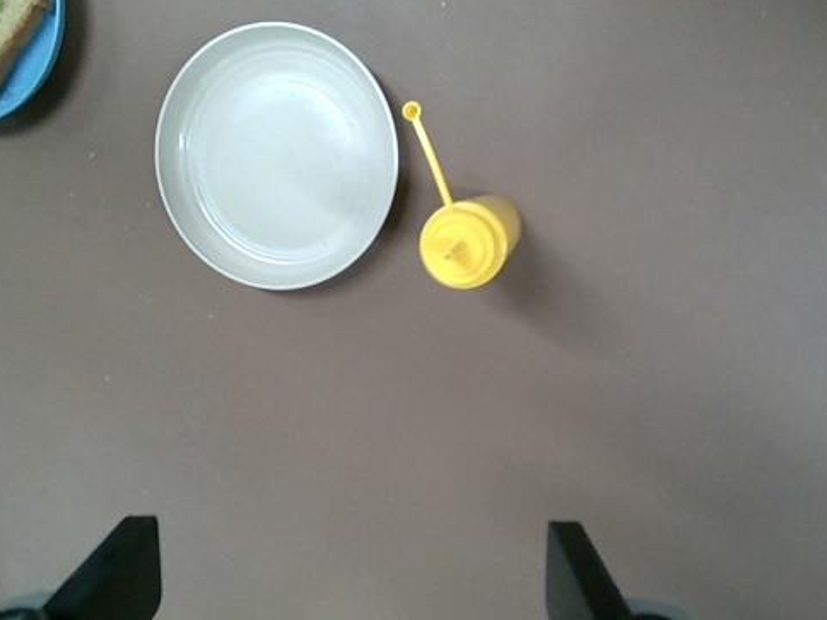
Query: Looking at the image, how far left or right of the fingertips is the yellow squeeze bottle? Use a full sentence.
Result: The side-to-side move that centers the gripper on the yellow squeeze bottle is 0.048 meters right.
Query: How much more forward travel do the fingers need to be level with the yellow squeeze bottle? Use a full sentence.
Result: The approach-axis offset between the TCP and the yellow squeeze bottle is 0.193 meters.
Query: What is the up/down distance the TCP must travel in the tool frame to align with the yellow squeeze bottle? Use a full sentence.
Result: The TCP, moving up or down in the tool frame to center on the yellow squeeze bottle, needs to go 0.067 meters up.
